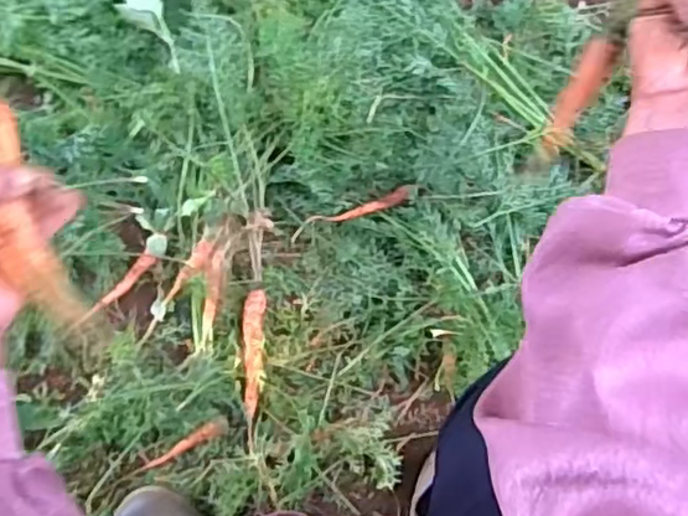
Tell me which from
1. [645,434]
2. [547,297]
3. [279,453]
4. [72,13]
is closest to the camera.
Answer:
[645,434]

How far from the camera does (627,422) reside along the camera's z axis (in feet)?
1.077

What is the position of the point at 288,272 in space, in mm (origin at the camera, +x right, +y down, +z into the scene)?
(-61, 16, 819)

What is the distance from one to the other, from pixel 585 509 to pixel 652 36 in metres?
0.239

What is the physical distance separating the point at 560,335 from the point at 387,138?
455mm

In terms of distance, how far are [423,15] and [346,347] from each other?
14.83 inches

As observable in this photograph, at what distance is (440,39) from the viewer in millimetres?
815

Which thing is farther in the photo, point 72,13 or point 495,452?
point 72,13

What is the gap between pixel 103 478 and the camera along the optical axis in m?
0.770

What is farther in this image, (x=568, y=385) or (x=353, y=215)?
(x=353, y=215)

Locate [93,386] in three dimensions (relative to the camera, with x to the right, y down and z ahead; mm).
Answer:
(-263, 135, 788)

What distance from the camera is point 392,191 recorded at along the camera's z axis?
78.7 cm

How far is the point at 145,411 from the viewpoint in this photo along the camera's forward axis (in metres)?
0.771

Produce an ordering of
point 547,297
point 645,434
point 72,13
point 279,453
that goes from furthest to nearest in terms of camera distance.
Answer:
point 72,13
point 279,453
point 547,297
point 645,434

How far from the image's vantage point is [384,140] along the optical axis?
0.776m

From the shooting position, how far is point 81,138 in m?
0.832

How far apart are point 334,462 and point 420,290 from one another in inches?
7.88

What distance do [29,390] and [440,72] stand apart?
21.91 inches

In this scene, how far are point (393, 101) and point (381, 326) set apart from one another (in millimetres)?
248

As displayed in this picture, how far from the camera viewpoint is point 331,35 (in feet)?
2.578

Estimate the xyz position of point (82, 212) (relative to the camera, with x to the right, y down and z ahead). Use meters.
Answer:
(-0.284, -0.049, 0.814)

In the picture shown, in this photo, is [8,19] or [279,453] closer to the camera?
[279,453]

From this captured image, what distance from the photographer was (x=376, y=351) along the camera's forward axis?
0.777 meters
